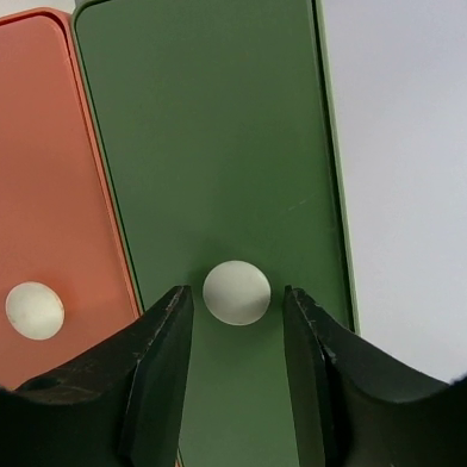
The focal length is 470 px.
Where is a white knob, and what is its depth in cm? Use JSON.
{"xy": [237, 292], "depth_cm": 15.2}
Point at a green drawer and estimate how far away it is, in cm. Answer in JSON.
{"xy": [217, 114], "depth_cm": 13.7}
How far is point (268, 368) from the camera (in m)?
0.164
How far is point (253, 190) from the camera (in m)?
0.142
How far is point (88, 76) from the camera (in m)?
0.140
